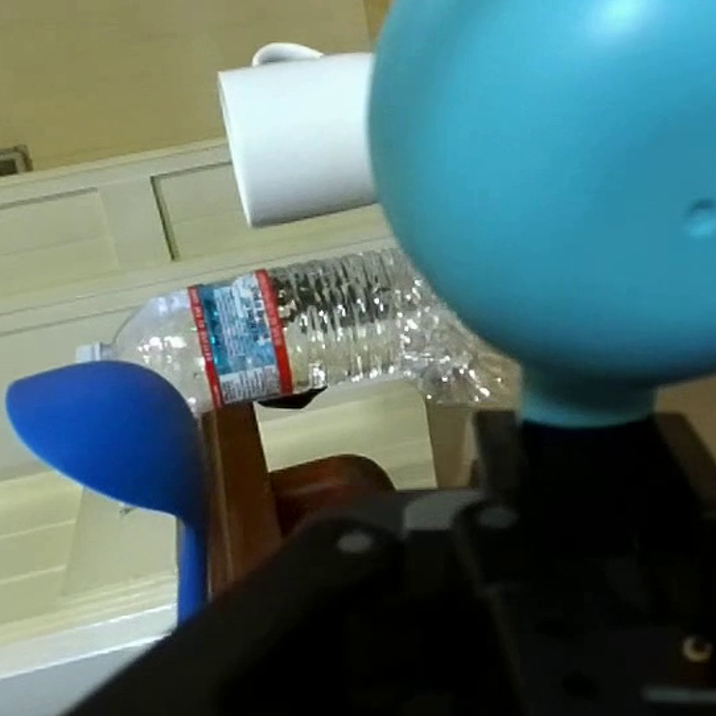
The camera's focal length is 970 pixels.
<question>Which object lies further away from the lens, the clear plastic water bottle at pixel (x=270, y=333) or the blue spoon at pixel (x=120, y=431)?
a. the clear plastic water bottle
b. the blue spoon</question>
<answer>a.</answer>
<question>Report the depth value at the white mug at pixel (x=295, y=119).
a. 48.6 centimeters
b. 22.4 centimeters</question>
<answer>a.</answer>
